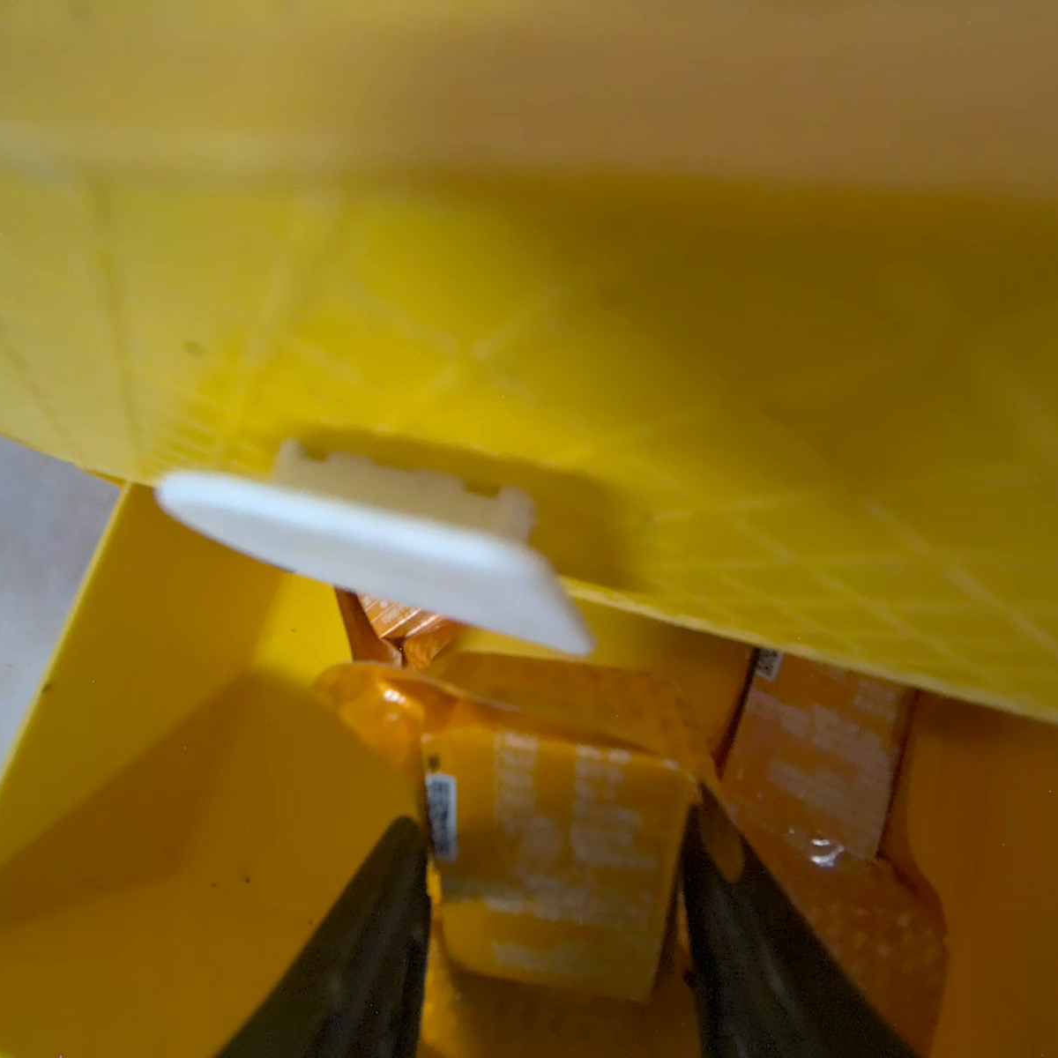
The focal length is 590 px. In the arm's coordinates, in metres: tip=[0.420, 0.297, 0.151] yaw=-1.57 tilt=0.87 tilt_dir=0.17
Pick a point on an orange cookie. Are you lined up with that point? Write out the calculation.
Orange cookie: at (555, 860)
Where the gripper would land if lowered straight down: (559, 847)
Gap right in the picture ≈ 0.004 m
Gap up in the picture ≈ 0.000 m
Picture right, in the arm's axes = (cos(yaw), sin(yaw)) = (cos(-1.57), sin(-1.57)) = (0.001, -1.000)
Picture up, in the arm's axes = (-sin(yaw), cos(yaw)) = (1.000, 0.001)
Move = gap right × picture right + gap up × picture up = 0.004 × (0.001, -1.000) + 0.000 × (1.000, 0.001) = (0.000, -0.004) m
Target = tip + move = (0.420, 0.297) + (0.000, -0.004) = (0.420, 0.293) m
Length of the move = √(0.000² + (-0.004)²) = 0.004 m
Lined up (within 0.02 m)? 0.004 < 0.02, so yes
